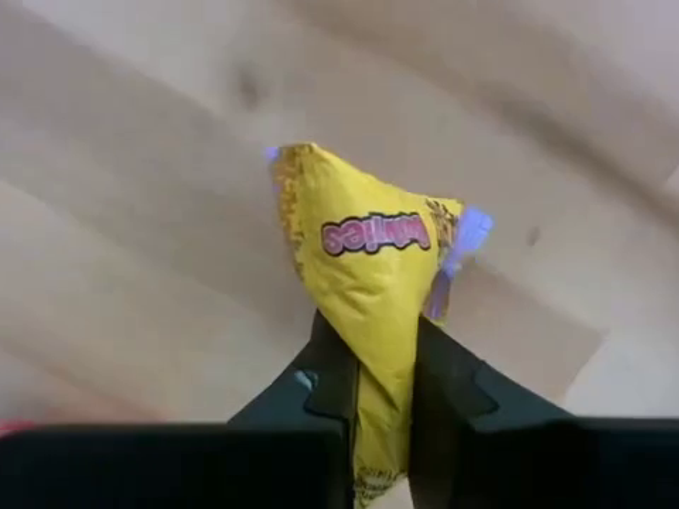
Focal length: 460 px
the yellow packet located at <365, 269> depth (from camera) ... 8 cm.
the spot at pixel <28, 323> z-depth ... 14 cm.
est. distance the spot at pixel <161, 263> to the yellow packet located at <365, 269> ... 8 cm.
